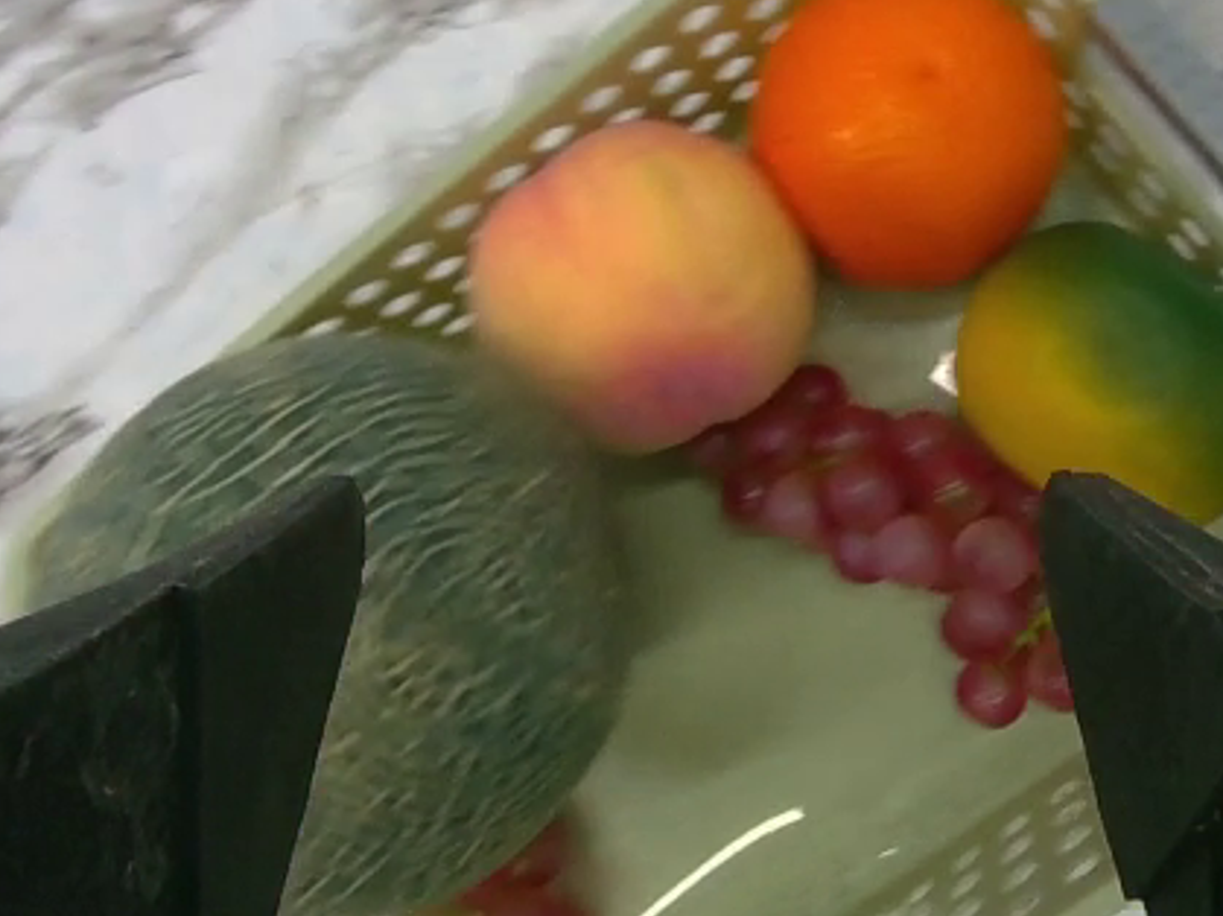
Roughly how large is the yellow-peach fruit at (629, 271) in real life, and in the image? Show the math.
Actual span ≈ 7.3 cm
Edge pixels: (548, 161), (735, 414)
Apparent span = √((735 - 548)² + (414 - 161)²) = 315 px
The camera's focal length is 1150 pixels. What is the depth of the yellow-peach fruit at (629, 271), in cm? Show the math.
Depth = focal length · actual span / apparent span = 1150 · 7.3 / 315 = 26.7 cm
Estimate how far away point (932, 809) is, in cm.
30.2
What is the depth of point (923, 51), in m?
0.251
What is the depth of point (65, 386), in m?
0.375
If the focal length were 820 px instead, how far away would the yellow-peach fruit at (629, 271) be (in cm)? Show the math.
Depth = focal length · actual span / apparent span = 820 · 7.3 / 315 = 19.0 cm
